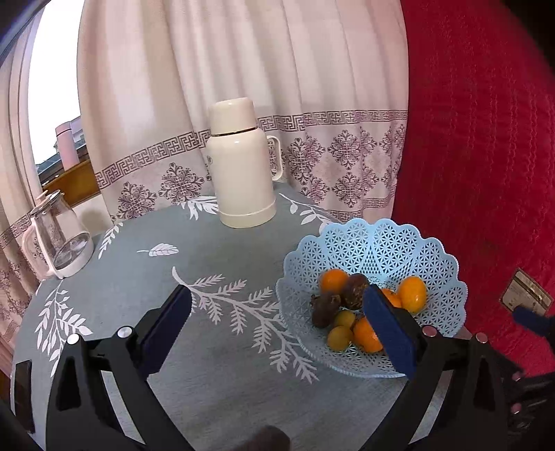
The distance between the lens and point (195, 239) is 39.9 cm.
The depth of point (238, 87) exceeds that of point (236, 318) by 26.9 cm.
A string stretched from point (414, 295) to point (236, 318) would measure 21.1 cm.
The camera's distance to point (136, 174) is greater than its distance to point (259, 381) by 34.3 cm.
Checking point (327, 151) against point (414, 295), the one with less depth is point (414, 295).
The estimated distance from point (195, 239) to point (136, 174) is 32.7 cm.
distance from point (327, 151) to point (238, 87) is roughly 39.5 cm
